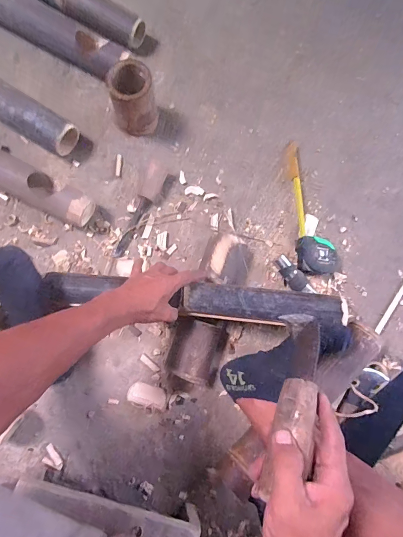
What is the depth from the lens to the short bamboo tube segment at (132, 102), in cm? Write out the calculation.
Edge pixels: (125, 59), (142, 136)
Real size across the line of sight ≈ 15.9 cm
Size in pixels = sqrt((142 - 125)^2 + (136 - 59)^2) = 79 px
Focal length ≈ 330 px
Depth = focal length * real size / size in pixels = 330 * 15.9 / 79 = 66.4 cm
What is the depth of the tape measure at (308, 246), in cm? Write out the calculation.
Edge pixels: (287, 147), (334, 273)
Real size across the line of sight ≈ 29.4 cm
Size in pixels = sqrt((334 - 287)^2 + (273 - 147)^2) = 134 px
Depth = focal length * real size / size in pixels = 330 * 29.4 / 134 = 72.4 cm
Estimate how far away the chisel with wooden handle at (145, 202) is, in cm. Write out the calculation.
Edge pixels: (157, 163), (119, 258)
Real size across the line of sight ≈ 20.3 cm
Size in pixels = sqrt((157 - 119)^2 + (258 - 163)^2) = 102 px
Depth = focal length * real size / size in pixels = 330 * 20.3 / 102 = 65.7 cm
